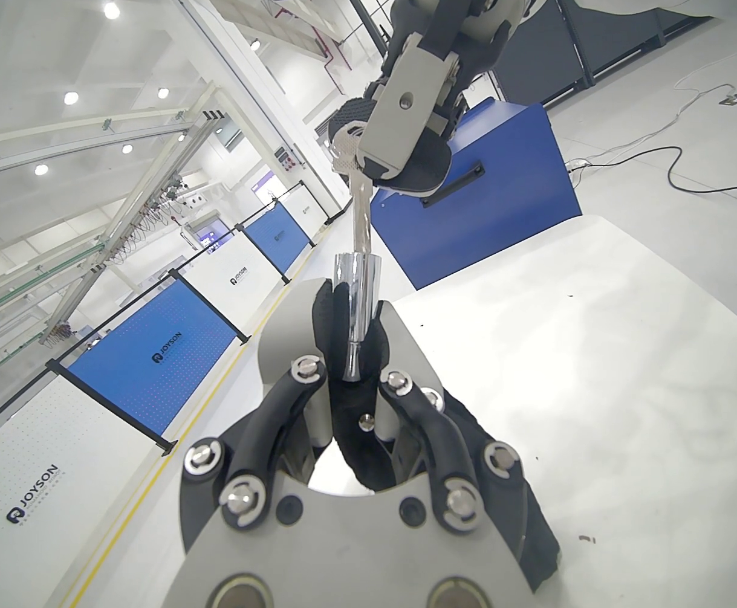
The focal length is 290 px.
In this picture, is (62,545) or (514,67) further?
(514,67)

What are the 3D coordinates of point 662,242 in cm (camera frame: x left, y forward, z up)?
(-120.4, 116.0, 25.4)

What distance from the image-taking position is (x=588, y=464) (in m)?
0.26

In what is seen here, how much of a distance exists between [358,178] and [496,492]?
0.386ft

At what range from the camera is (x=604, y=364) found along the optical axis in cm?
32.3

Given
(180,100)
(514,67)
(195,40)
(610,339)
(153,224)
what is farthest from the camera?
(153,224)

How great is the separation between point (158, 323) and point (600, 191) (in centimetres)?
374.8

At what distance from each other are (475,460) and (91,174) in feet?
22.35

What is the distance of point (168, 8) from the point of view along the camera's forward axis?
3582 mm

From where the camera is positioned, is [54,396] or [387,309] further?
[54,396]

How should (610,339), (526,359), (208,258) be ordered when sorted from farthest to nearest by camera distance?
(208,258) > (526,359) > (610,339)

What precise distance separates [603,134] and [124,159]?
6.82 m

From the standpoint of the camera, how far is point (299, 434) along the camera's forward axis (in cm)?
8.1

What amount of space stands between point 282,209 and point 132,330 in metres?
3.49

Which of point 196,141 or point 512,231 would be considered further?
point 196,141

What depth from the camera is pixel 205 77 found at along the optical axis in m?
4.48

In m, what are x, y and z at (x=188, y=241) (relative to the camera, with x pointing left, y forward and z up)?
(3.861, 5.977, 1.351)

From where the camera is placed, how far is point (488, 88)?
463.1 cm

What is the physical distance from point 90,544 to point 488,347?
10.153 ft

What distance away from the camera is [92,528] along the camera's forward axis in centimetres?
182.2

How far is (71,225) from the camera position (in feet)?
15.61

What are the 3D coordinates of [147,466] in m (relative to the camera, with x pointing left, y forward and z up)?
(1.931, 2.314, -1.424)

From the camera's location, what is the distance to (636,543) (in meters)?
0.20
